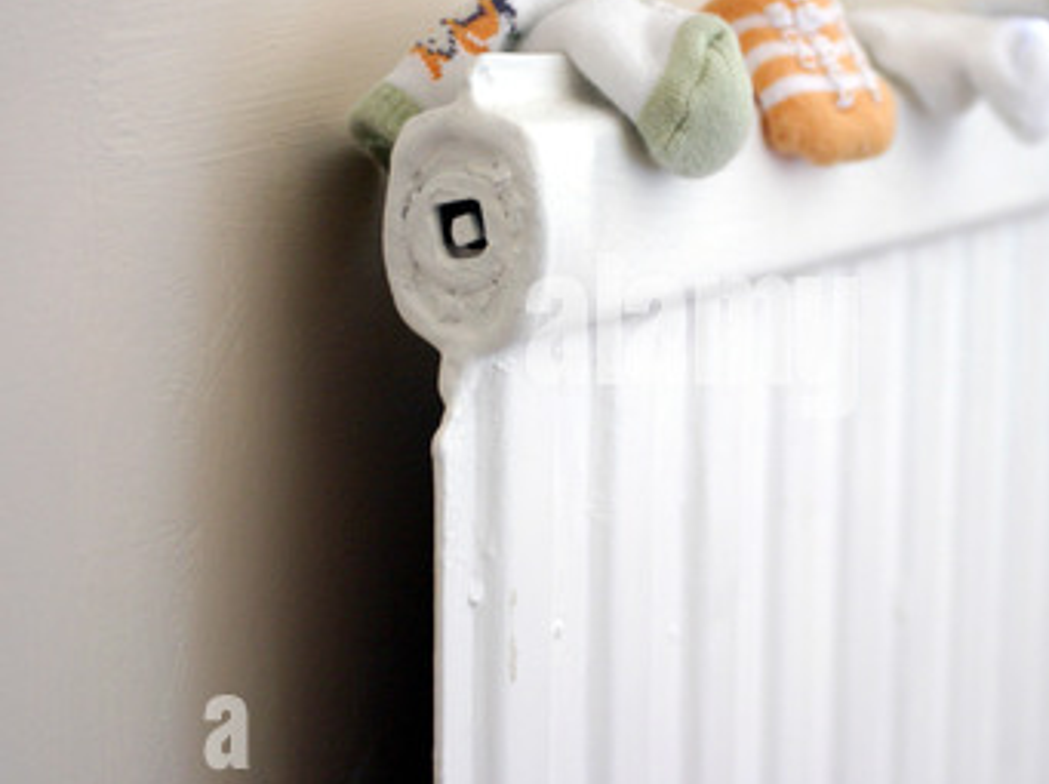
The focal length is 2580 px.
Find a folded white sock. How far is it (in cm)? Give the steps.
Position in the image: (659, 75)
Endpoints: (564, 4), (745, 136)
Span in the image = √((745 − 564)² + (136 − 4)²) = 224 px
True span ≈ 6.7 cm
Distance from the camera = focal length × true span ÷ span in the image = 2580 × 6.7 ÷ 224 = 77.2 cm
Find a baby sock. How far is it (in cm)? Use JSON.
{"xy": [453, 53], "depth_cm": 77.5}
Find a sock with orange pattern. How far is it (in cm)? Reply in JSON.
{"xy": [810, 75], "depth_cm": 84.1}
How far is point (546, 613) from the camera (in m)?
0.81
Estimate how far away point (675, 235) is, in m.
0.81
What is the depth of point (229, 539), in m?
0.80
